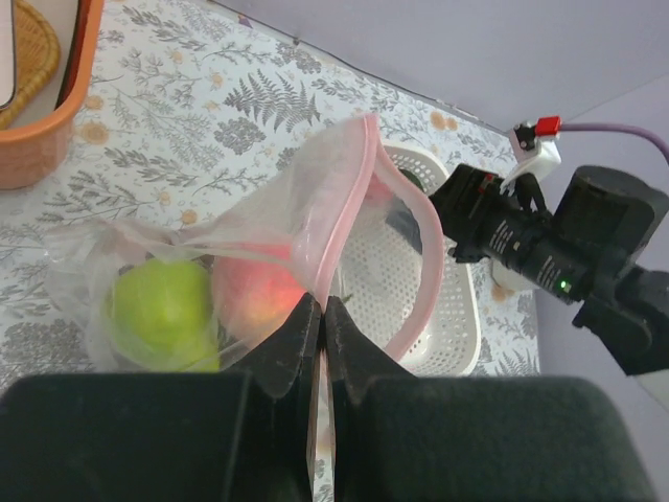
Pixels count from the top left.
Q: Looking at this photo, what's the depth of point <50, 252>, in centimeters? Number only.
A: 43.0
Q: Say how far point <167, 80> is from point <50, 252>. Report lengths in centimeters. Number only.
A: 26.3
Q: Depth check: is point <464, 147> in front of point <345, 174> from the camera's point of view?
A: No
Q: How far is point <407, 162> from where the picture was taken, in centimeters? Number only.
A: 65.5
